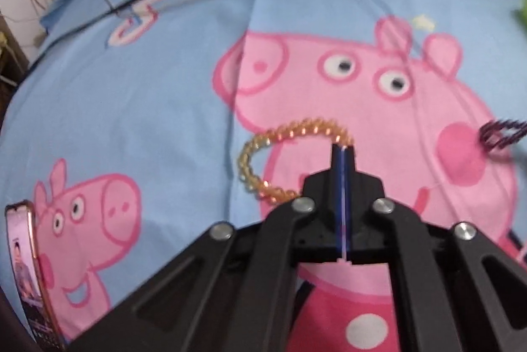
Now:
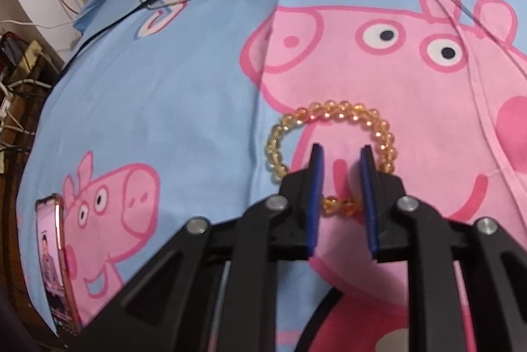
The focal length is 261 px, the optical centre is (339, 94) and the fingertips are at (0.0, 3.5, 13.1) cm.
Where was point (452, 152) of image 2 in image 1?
[398, 169]
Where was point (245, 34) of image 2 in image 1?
[216, 56]
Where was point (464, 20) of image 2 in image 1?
[413, 54]
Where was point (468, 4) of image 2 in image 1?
[418, 38]
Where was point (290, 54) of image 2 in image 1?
[259, 78]
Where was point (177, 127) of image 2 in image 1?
[155, 142]
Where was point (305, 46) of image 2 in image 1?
[272, 72]
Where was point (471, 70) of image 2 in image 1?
[417, 99]
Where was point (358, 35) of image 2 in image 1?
[320, 64]
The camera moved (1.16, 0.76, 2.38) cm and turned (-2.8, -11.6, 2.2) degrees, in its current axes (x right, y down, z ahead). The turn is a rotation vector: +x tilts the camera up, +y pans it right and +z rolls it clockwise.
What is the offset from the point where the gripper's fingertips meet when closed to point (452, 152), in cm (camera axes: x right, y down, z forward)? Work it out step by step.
Match in image 1: (398, 169)
Lens distortion: too large to triangulate
Estimated depth ≈ 12.2 cm
Right of the camera ≈ 5.7 cm
Down from the camera ≈ 2.9 cm
From the fingertips = (right, down, depth) − fingertips = (5.7, 2.9, 12.2) − (0.0, 3.5, 13.1) = (5.7, -0.6, -0.9) cm
Between the fingers? no
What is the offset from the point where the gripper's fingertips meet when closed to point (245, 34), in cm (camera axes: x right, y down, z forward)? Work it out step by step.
Match in image 1: (216, 56)
Lens distortion: too large to triangulate
Estimated depth ≈ 18.8 cm
Right of the camera ≈ -7.3 cm
Down from the camera ≈ -4.6 cm
From the fingertips = (right, down, depth) − fingertips = (-7.3, -4.6, 18.8) − (0.0, 3.5, 13.1) = (-7.3, -8.1, 5.7) cm
Between the fingers? no
